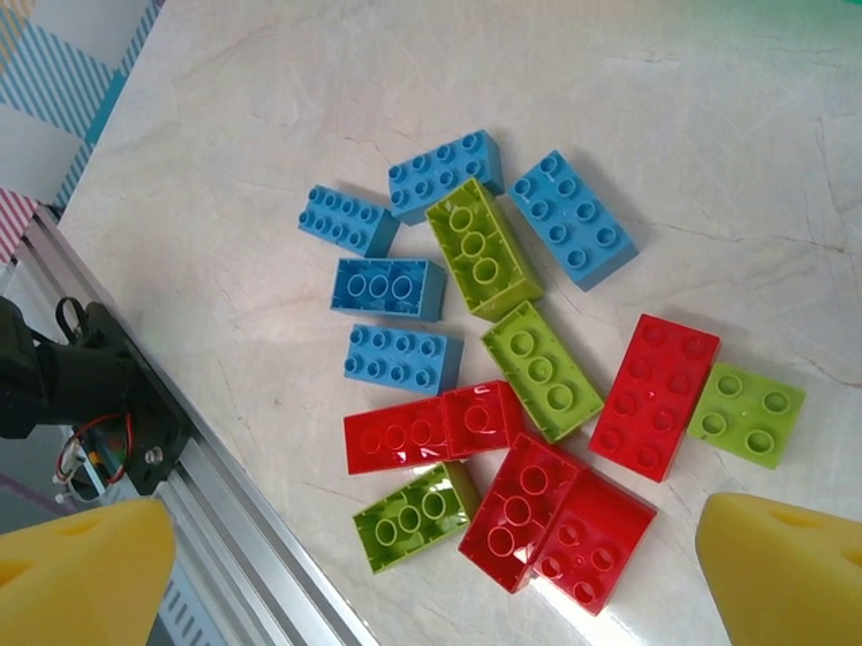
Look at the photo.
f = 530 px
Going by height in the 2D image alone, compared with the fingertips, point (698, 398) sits higher.
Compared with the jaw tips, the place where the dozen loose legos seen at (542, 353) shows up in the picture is higher.
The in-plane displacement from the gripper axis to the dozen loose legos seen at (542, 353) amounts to 5cm right and 5cm down.
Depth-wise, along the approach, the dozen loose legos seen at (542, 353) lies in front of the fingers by 16cm.
